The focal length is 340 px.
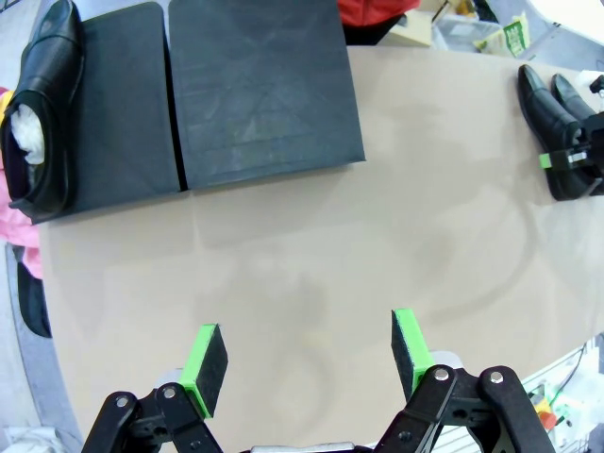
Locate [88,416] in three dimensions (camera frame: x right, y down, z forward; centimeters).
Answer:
(-31.1, 26.7, 37.3)

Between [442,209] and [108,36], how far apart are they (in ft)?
1.691

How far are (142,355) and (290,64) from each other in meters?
0.413

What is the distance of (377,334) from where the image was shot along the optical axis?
444 millimetres

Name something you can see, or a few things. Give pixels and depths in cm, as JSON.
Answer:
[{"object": "stand", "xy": [260, 86], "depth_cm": 37.1}]

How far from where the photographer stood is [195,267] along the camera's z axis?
423 millimetres

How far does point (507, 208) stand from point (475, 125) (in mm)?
147

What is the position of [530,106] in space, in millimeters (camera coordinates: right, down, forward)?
(420, -232, 504)

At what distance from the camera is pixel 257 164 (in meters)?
0.383

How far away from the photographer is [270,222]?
17.43 inches

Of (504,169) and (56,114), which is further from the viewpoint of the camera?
(504,169)

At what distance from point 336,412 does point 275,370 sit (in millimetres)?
106

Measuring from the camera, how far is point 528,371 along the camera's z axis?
0.471 m

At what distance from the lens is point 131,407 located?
3.43 inches

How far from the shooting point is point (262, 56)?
366 mm

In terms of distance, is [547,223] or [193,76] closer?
[193,76]

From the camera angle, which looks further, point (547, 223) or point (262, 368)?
point (547, 223)

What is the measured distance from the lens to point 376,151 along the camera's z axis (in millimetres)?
474
